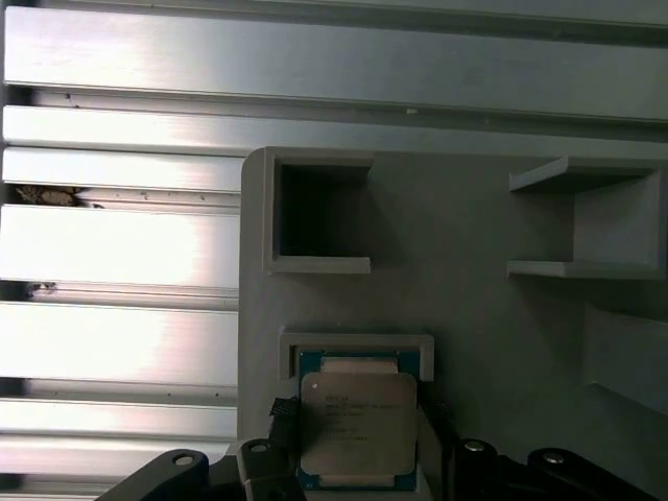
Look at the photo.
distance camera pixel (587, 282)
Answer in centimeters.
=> 16.7 centimeters
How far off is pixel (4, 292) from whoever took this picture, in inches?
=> 6.6 inches
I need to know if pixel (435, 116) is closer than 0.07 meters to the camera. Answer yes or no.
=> No
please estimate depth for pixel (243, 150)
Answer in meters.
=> 0.168 meters
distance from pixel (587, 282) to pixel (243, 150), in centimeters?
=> 15.0 centimeters
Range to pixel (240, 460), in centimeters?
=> 10.0 centimeters
